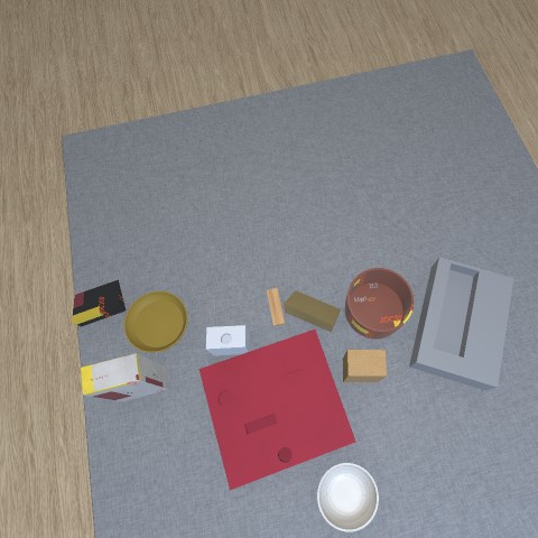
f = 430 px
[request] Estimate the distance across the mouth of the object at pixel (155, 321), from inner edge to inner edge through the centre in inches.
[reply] 4.2 inches
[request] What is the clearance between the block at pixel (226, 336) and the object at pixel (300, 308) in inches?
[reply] 2.9 inches
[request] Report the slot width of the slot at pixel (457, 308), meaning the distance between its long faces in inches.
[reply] 2.0 inches
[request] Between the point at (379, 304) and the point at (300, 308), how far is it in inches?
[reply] 6.0 inches
